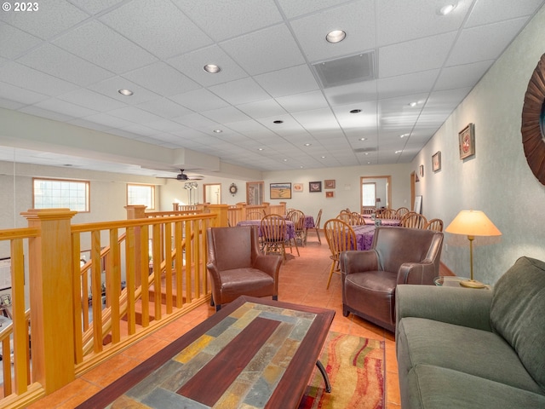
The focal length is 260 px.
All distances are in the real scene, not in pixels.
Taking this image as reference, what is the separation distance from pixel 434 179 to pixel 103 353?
555cm

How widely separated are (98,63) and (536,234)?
149 inches

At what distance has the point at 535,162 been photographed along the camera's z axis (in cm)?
175

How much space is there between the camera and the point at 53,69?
2441 millimetres

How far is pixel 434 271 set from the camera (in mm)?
2264

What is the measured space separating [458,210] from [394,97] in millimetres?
1772

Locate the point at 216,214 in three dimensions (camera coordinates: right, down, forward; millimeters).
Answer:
(-681, 120, 3170)

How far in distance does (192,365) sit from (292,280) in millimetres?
2735

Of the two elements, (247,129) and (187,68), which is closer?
(187,68)

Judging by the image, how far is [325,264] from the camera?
4648 millimetres

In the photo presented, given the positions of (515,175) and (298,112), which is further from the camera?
(298,112)

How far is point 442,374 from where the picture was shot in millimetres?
1024

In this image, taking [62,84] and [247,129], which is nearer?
[62,84]

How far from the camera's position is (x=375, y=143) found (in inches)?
227

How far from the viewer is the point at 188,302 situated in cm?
273

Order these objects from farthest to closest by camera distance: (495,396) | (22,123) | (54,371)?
1. (22,123)
2. (54,371)
3. (495,396)

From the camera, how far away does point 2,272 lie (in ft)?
20.8

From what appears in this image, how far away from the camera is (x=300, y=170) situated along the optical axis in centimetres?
1012

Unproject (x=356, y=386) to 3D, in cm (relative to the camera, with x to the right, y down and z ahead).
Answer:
(52, 112, 160)

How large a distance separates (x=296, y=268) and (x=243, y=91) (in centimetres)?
285

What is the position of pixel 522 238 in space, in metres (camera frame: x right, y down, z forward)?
(1.92, 0.26, 1.99)

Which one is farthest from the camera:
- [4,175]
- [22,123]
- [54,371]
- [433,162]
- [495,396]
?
[4,175]

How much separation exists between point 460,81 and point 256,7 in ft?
7.87
